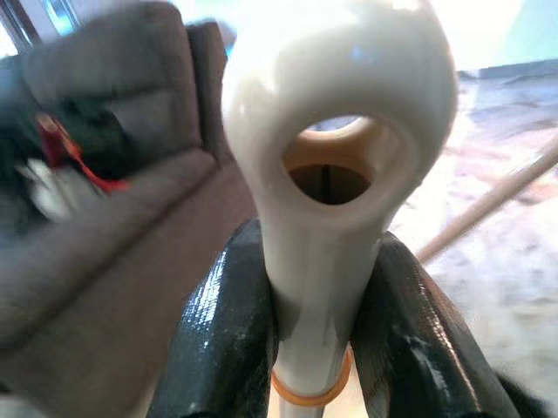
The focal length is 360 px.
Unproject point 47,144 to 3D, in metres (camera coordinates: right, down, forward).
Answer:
(-0.528, -0.140, 0.801)

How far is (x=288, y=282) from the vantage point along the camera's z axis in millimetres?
66

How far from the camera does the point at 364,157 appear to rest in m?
0.064

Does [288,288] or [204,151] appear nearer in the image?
[288,288]

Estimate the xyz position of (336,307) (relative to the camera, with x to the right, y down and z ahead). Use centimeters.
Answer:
(1.1, 2.0, 6.9)

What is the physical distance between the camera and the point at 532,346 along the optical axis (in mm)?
825

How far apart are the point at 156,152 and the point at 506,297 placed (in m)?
1.000

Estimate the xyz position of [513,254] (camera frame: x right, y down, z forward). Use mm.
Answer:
(695, 144, 1053)

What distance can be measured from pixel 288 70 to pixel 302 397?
85 mm

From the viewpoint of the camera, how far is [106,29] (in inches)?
34.47

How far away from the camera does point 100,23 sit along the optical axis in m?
0.887

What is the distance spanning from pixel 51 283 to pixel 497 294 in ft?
3.651

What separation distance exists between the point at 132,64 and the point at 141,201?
0.345 m

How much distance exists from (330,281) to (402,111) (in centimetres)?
3.2

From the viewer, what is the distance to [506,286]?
0.966 m

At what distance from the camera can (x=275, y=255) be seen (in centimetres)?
6.3

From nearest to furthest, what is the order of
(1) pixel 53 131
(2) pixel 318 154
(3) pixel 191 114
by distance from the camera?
(2) pixel 318 154
(1) pixel 53 131
(3) pixel 191 114

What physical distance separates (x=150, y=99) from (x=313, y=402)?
3.069 feet

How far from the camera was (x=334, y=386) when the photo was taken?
0.314 ft

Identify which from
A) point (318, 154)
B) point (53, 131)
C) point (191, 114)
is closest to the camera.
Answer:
point (318, 154)

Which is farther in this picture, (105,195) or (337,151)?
(105,195)

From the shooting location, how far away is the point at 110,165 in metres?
0.872
